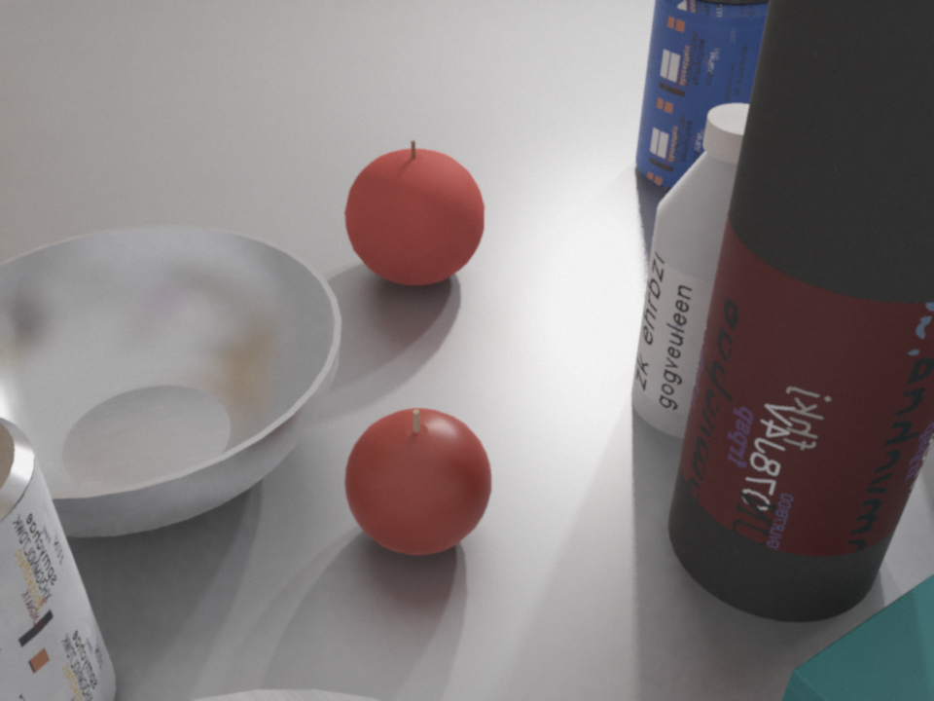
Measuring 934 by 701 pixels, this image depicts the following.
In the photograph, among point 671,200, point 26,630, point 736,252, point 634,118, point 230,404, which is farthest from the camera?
point 634,118

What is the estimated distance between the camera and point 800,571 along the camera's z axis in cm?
37.0

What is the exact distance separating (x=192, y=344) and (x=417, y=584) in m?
0.189

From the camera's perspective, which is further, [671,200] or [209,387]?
[209,387]

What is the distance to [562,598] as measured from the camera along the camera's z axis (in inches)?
15.66

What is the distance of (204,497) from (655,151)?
0.400m

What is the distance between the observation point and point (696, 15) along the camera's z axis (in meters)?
0.584

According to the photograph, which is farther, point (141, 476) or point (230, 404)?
point (230, 404)

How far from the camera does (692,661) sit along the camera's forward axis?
0.375m

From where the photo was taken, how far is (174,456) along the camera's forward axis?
1.493 ft

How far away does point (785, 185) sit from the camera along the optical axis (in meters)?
0.293

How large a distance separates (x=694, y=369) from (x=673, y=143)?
0.788 ft

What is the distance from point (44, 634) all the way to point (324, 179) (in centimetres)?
42.4

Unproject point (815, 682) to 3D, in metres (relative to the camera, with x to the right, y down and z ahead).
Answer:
(0.119, 0.113, 0.334)

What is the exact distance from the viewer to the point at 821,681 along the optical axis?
1.097 ft

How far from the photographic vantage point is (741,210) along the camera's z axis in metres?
0.318

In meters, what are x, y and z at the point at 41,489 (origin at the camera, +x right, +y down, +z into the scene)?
(-0.128, 0.042, 0.295)

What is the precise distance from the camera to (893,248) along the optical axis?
28.3 centimetres

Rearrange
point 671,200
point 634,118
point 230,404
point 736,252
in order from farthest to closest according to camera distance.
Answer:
point 634,118, point 230,404, point 671,200, point 736,252

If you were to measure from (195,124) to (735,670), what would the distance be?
561mm

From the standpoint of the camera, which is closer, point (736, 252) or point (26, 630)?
point (26, 630)

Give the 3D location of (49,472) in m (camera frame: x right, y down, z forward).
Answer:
(-0.189, 0.055, 0.444)

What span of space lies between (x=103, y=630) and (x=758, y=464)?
25.8 cm
